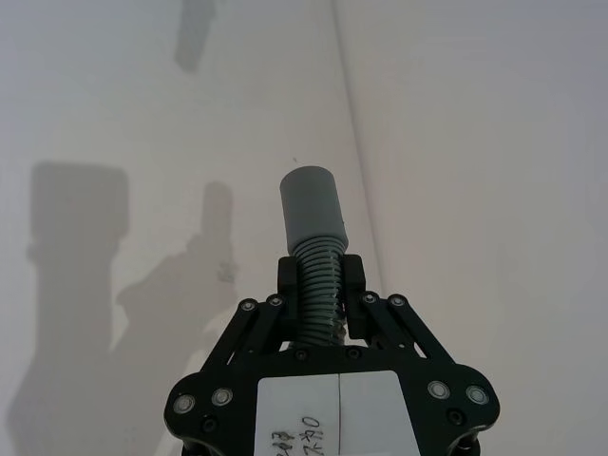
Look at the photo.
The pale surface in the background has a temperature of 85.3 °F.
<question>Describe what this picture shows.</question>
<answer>A black two-fingered gripper holds a grey ribbed hose with a smooth cylindrical end in front of a plain pale surface with shadows on its left side.</answer>
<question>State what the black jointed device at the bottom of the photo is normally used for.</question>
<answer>gripping and holding objects</answer>
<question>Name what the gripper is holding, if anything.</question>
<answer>a grey ribbed hose with a smooth end</answer>
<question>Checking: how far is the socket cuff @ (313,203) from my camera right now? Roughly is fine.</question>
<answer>17 cm.</answer>
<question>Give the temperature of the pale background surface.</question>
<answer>85.3 °F</answer>
